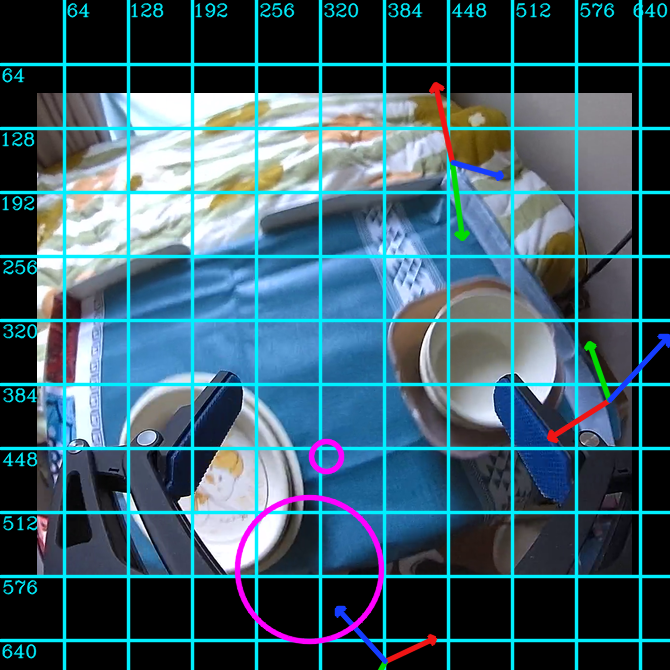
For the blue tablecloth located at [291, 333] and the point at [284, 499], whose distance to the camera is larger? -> The blue tablecloth located at [291, 333] is more distant.
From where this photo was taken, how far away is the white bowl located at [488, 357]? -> Looks like 24.5 cm.
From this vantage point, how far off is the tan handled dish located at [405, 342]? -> The camera is 24.9 cm from the tan handled dish located at [405, 342].
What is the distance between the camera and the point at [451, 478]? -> Maybe 23.9 cm.
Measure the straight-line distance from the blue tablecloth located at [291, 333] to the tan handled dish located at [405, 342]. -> Roughly 12.8 cm.
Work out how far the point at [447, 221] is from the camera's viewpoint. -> The camera is 37.1 cm from the point at [447, 221].
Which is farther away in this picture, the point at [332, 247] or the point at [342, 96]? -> The point at [342, 96] lies farther out.
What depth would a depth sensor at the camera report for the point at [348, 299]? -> It's 33.2 cm away.
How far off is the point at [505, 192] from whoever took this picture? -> Somewhere near 64.7 cm.
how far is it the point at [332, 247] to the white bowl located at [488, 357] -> I get 22.9 cm.
